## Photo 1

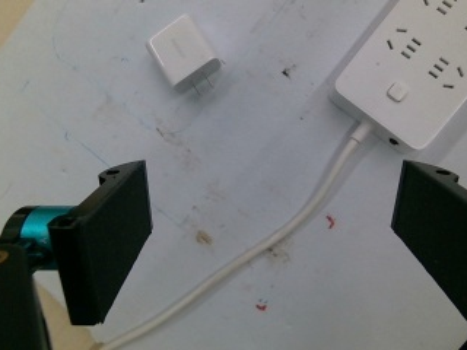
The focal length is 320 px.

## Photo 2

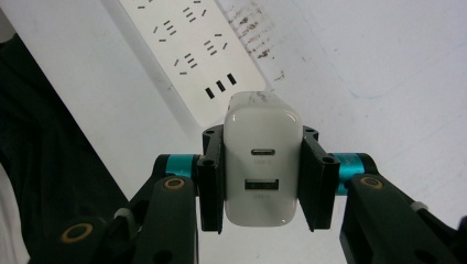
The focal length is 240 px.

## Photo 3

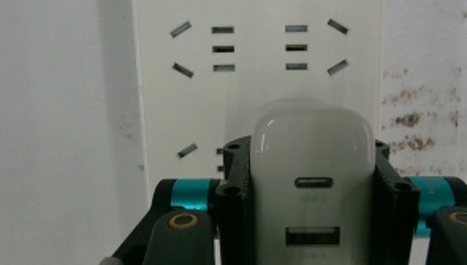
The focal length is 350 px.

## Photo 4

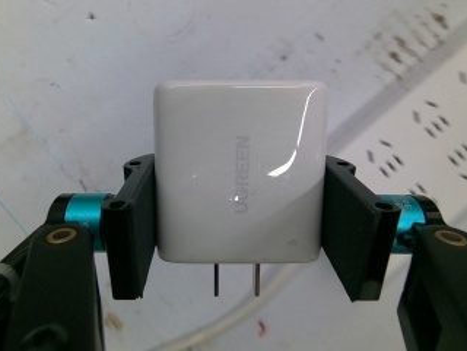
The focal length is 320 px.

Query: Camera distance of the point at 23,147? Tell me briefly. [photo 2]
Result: The point at 23,147 is at a depth of 33.5 cm.
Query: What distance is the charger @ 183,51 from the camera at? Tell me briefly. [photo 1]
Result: The distance from the camera to the charger @ 183,51 is 26.6 cm.
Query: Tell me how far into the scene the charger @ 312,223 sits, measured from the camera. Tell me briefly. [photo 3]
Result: The charger @ 312,223 appears at a camera distance of 8.4 cm.
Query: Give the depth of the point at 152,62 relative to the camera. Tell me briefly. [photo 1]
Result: The point at 152,62 appears at a camera distance of 29.9 cm.
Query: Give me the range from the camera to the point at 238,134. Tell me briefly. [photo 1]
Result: The camera is separated from the point at 238,134 by 28.4 cm.
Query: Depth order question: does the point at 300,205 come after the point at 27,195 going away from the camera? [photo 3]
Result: No.
